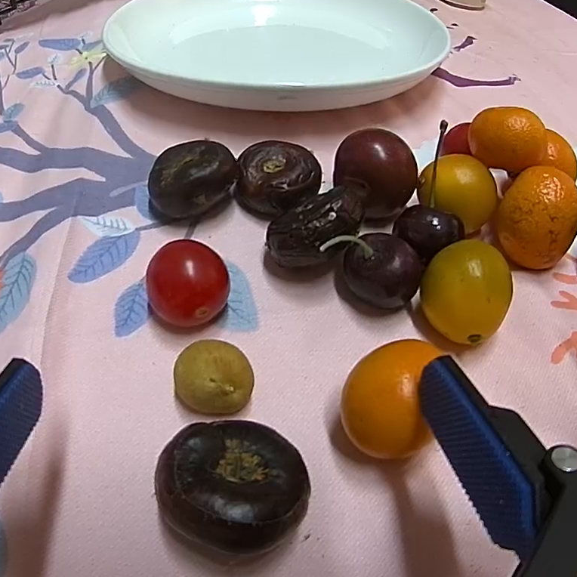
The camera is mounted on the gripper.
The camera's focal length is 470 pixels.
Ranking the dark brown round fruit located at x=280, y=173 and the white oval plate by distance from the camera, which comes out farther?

The white oval plate.

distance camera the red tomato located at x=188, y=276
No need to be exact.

16 cm.

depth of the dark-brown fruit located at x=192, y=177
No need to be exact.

20 cm.

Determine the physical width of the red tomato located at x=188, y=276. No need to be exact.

3 cm.

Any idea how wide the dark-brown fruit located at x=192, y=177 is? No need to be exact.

4 cm.

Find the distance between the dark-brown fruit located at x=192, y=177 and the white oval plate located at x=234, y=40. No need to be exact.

20 cm.

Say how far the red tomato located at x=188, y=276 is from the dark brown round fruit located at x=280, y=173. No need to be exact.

7 cm.

